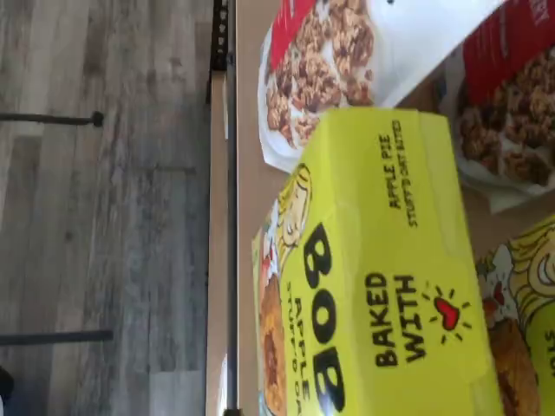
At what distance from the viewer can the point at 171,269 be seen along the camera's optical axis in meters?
1.032

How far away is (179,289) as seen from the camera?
1.020m

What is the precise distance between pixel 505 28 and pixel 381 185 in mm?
189

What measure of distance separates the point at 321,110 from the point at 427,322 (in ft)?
0.481

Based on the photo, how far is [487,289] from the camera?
281mm

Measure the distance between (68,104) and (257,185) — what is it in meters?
0.944

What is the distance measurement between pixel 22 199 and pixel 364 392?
1.043m

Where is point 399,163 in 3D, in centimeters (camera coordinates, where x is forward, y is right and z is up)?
(18.0, 3.9, 1.9)

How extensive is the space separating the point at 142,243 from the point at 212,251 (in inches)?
6.21

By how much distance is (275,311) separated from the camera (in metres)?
0.241

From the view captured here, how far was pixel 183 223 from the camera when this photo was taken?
1074 mm

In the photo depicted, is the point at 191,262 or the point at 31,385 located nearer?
the point at 31,385

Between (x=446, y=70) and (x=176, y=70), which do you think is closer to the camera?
(x=446, y=70)

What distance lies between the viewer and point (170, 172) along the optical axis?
1.113 meters

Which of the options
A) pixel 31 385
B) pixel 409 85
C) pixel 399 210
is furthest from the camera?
pixel 31 385

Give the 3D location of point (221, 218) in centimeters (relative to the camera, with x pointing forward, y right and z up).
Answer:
(101.4, -12.3, -0.3)

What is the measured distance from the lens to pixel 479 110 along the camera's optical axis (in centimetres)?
33.0

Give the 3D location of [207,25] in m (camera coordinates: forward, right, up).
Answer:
(1.281, -0.188, 0.468)

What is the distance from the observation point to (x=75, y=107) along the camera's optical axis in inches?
44.72

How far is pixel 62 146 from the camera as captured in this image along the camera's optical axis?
1096 mm

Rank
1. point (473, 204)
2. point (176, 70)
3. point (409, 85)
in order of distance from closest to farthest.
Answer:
point (409, 85)
point (473, 204)
point (176, 70)

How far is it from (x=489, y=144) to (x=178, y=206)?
0.838 meters

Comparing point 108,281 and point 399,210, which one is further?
point 108,281
